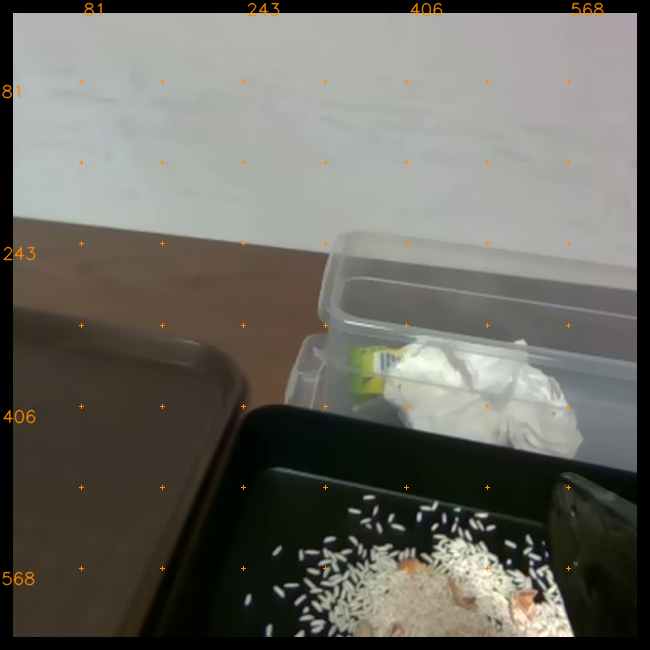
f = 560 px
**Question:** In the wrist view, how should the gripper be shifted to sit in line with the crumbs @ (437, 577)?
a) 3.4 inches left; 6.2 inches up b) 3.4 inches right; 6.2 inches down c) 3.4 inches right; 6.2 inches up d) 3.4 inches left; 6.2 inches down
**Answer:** b) 3.4 inches right; 6.2 inches down

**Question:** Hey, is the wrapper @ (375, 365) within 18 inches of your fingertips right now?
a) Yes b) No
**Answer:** a) Yes

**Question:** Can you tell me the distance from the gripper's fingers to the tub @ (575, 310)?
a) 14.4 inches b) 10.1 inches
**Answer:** a) 14.4 inches

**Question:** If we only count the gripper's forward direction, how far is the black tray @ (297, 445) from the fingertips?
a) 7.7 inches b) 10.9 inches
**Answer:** a) 7.7 inches

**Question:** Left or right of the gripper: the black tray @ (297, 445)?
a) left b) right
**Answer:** b) right

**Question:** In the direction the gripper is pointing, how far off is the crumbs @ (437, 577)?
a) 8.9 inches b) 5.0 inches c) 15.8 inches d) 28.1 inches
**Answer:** b) 5.0 inches

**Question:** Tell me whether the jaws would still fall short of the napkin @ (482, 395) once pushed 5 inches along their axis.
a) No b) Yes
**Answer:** b) Yes

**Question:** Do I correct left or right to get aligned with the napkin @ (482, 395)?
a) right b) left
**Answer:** a) right

